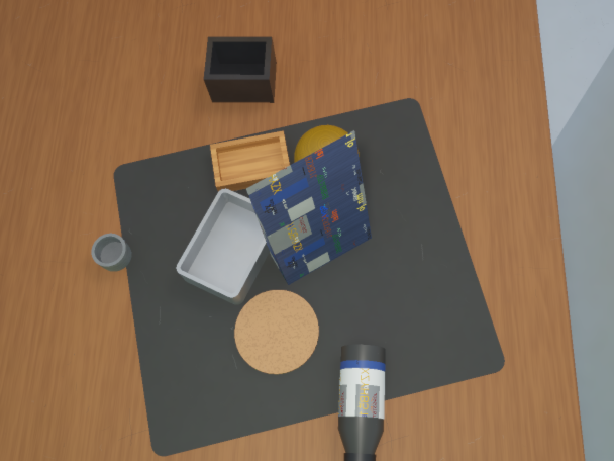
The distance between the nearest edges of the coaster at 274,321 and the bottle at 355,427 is 3.0 cm.
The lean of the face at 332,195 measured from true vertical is 11°.
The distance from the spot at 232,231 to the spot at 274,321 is 11.1 cm.
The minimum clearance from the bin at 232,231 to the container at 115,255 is 6.1 cm.
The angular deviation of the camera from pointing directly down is 20°.
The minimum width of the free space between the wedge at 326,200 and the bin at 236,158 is 6.7 cm.
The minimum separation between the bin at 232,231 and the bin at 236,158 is 1.0 cm.
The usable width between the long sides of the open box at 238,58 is 4.3 cm.
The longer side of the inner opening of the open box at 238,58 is 6.1 cm.
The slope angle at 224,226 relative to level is 0°.
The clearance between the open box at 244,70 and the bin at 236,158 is 4.9 cm.
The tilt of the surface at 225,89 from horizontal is 90°.
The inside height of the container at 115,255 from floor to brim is 1.7 cm.
